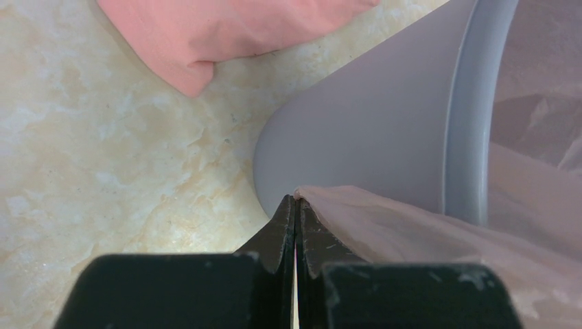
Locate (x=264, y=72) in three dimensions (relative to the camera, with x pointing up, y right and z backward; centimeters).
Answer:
(10.6, -3.6, -34.1)

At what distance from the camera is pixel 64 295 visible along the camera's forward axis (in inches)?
10.21

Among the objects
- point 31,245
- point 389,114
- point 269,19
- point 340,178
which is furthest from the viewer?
point 269,19

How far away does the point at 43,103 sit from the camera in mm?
251

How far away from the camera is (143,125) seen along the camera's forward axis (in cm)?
28.6

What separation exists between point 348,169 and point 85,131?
0.247 meters

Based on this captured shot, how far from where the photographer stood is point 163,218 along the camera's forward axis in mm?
295

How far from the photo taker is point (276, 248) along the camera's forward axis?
86mm

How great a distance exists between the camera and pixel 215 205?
318 mm

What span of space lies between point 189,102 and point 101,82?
7.9cm

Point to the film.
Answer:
(412, 229)

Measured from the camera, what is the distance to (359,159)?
14.0cm

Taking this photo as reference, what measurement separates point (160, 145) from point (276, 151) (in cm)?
12.1

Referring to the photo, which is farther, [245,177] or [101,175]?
[245,177]

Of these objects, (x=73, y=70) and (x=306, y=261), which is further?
(x=73, y=70)

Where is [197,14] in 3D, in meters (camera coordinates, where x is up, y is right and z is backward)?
(0.139, -0.091, -0.271)

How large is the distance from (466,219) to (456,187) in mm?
10

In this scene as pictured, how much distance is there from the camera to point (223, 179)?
0.322 metres
